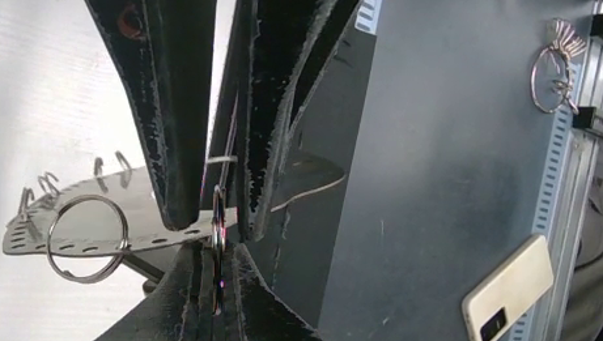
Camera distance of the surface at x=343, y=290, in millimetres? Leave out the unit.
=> 573
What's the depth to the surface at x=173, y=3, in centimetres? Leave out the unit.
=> 10.5
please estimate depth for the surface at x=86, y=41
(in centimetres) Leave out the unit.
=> 39.6
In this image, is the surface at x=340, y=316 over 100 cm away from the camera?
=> no
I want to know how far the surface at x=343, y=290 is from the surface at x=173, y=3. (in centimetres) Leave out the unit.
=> 49.6
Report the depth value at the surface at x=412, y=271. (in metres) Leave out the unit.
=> 0.633
